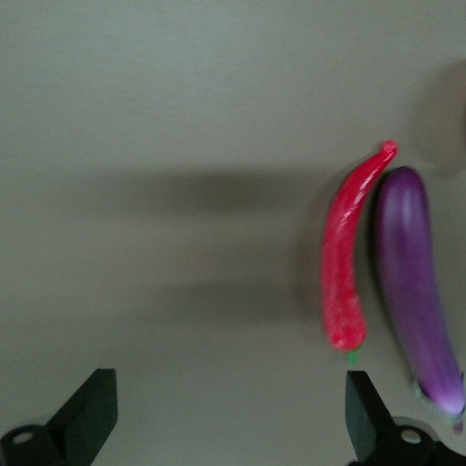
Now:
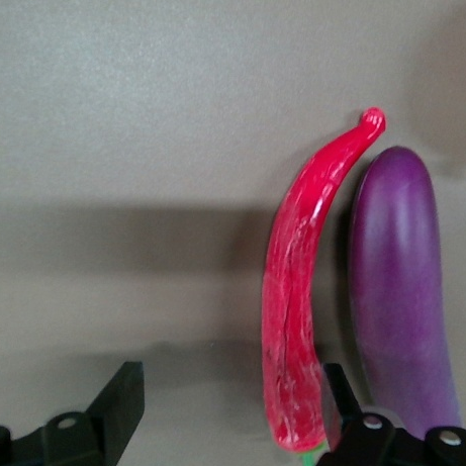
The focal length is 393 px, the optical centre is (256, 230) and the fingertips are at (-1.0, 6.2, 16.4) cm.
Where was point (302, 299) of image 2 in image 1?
[347, 259]
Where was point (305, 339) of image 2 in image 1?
[349, 283]
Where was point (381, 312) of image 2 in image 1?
[395, 266]
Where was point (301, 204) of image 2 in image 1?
[344, 204]
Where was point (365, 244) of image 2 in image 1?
[384, 227]
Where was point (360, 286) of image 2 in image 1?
[381, 251]
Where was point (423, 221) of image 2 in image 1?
[419, 213]
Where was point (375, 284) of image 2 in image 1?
[390, 250]
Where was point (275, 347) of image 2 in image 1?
[331, 287]
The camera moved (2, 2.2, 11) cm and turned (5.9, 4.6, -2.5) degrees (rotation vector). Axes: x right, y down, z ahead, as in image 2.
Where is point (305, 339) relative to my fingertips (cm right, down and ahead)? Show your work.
Match in image 1: (349, 283)
Lens distortion: small, but the parallax is too slight for a reliable depth
Estimated depth: about 16.8 cm
Right of the camera = (x - centre x) * depth / focal length = (305 - 256) * 16.8 / 393 = 2.1 cm
Down from the camera = (y - centre y) * depth / focal length = (339 - 230) * 16.8 / 393 = 4.7 cm
From the fingertips = (right, down, depth) - fingertips = (2.1, 4.7, 16.8) - (-1.0, 6.2, 16.4) = (3.1, -1.5, 0.4) cm
Would closing now pinch that exact spot? maybe
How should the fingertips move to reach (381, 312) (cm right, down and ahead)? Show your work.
Match in image 1: (395, 266)
Lens distortion: small
With the camera's turn undone = (395, 266) rotated by (-5.9, -4.6, 2.5) degrees = (360, 311)
Parallax in x = 360 - 381 = -21 px
Pixels from centre = 360 - 256 = 104 px
Depth = (focal length * move right - pixels from centre * move ahead) / parallax = (393 * 2 - 104 * 11) / (-21) = (786 - 1144) / (-21) = -358 / (-21) = 17.0 cm
Right of the camera = (x - centre x) * depth / focal length = (381 - 256) * 17.0 / 393 = 5.4 cm
Down from the camera = (y - centre y) * depth / focal length = (312 - 230) * 17.0 / 393 = 3.5 cm
From the fingertips = (right, down, depth) - fingertips = (5.4, 3.5, 17.0) - (-1.0, 6.2, 16.4) = (6.4, -2.7, 0.6) cm
Would closing now pinch that exact spot? no
